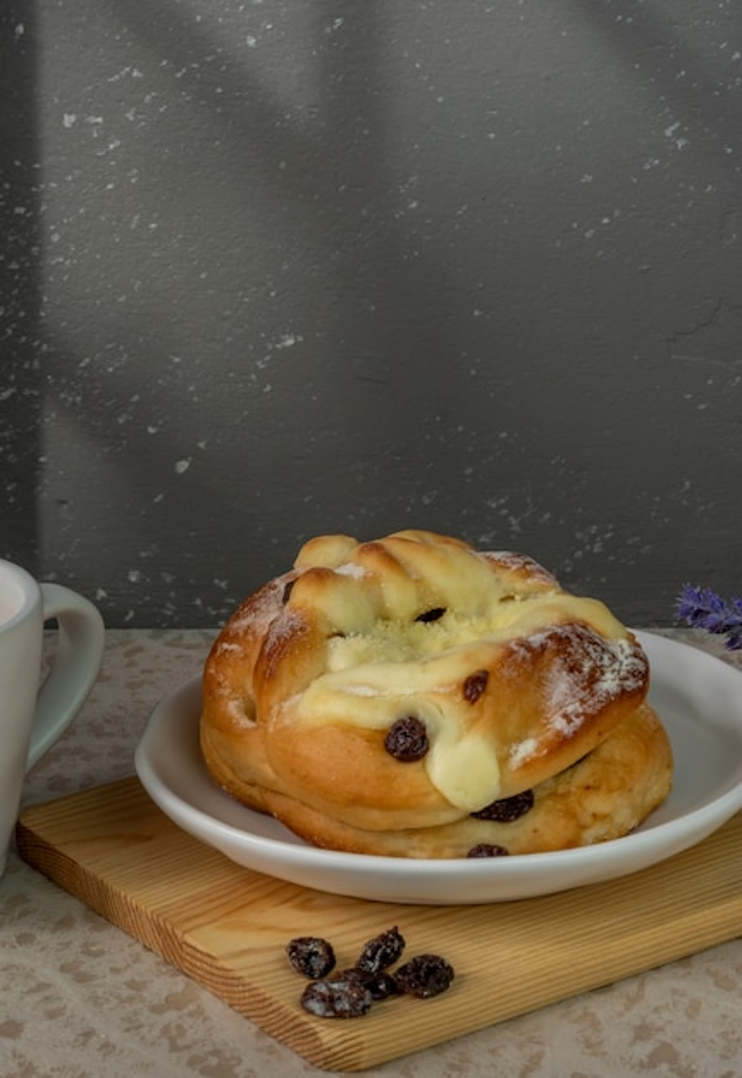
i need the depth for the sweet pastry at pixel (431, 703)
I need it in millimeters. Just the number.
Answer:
585
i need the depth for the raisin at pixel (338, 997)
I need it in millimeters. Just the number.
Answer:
540
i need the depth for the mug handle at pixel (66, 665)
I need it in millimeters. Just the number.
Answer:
637
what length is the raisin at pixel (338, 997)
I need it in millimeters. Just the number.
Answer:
15
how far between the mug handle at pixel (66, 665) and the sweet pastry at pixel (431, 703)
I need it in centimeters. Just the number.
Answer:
10.7
